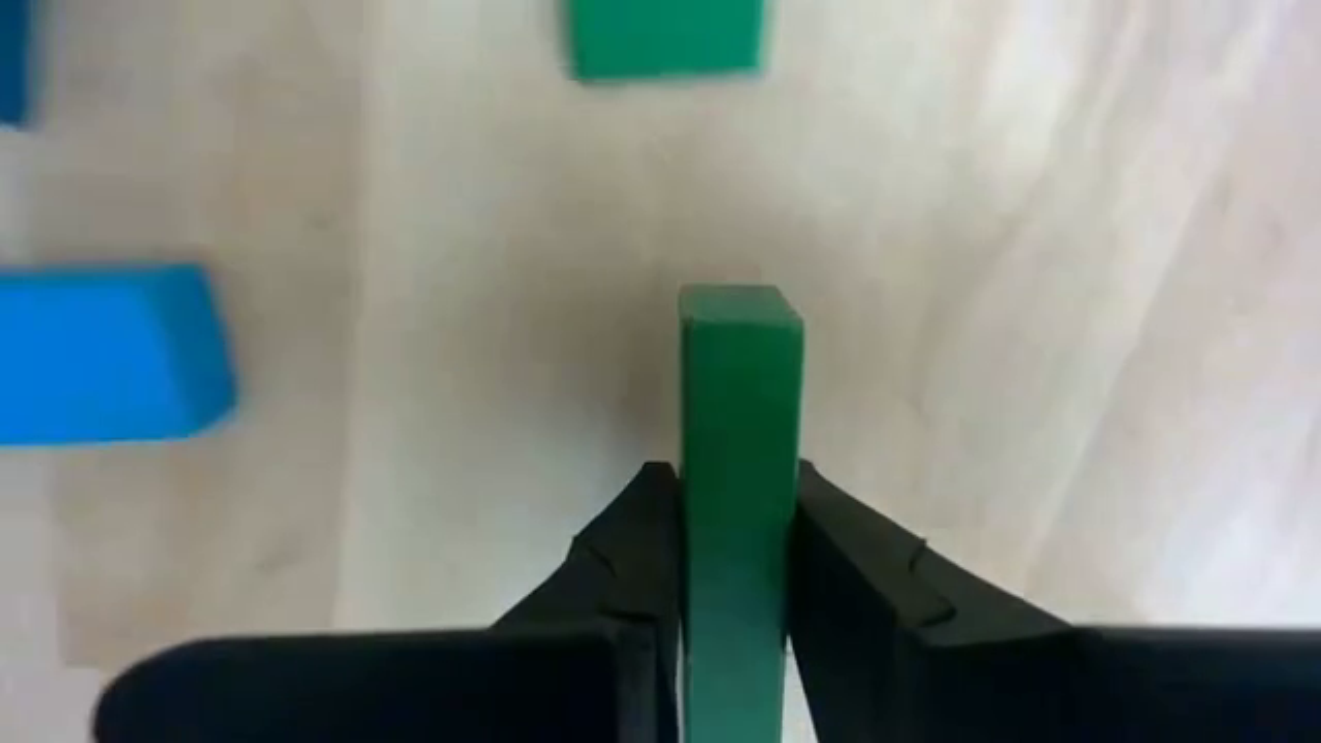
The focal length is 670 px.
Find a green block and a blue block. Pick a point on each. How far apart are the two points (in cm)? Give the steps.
Green block: pixel (739, 320), depth ≈ 7.9 cm
Blue block: pixel (116, 372), depth ≈ 9.4 cm
Gap across the image ≈ 8.7 cm
Depth gap = 9.4 - 7.9 = 1.5 cm
Total distance = √(gap across the image² + depth gap²) = √(8.7² + 1.5²) = 8.8 cm
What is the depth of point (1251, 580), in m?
0.148
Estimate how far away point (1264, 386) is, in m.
0.131
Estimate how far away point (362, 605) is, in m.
0.128
